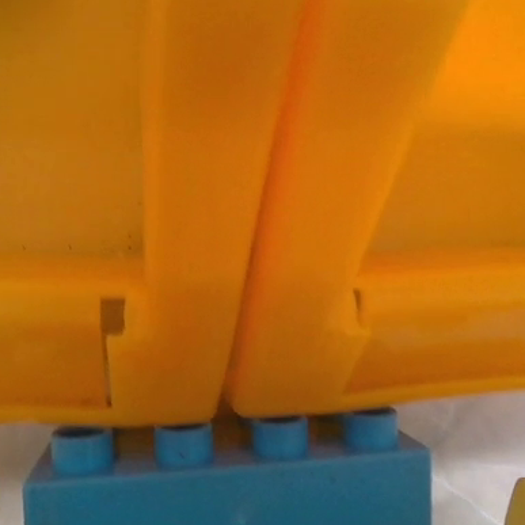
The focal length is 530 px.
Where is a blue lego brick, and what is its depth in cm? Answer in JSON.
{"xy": [224, 520], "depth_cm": 8.1}
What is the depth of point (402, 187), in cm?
11.3
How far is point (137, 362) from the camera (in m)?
0.066
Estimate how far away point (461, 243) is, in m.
0.117
